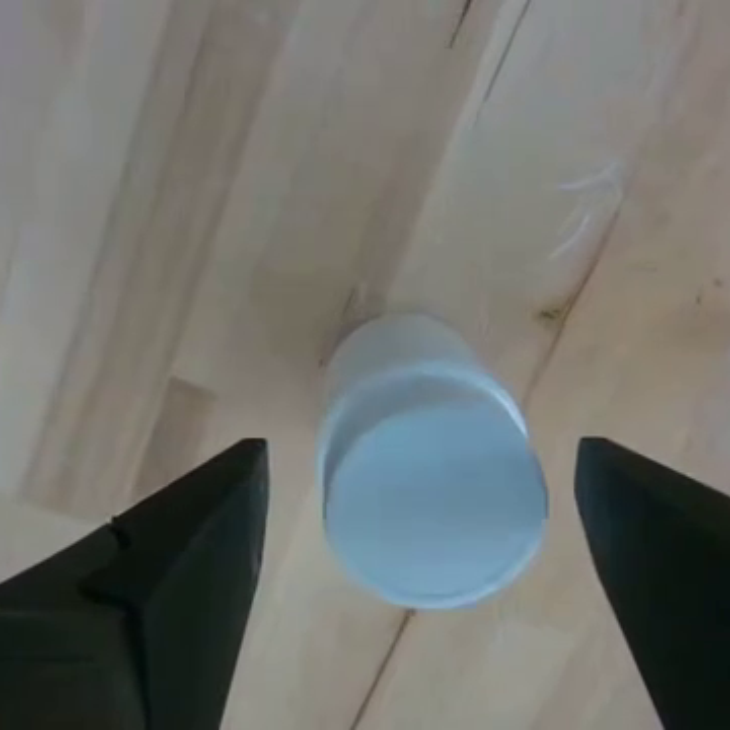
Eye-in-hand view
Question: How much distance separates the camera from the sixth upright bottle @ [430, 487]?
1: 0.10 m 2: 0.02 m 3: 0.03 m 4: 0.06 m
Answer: 1

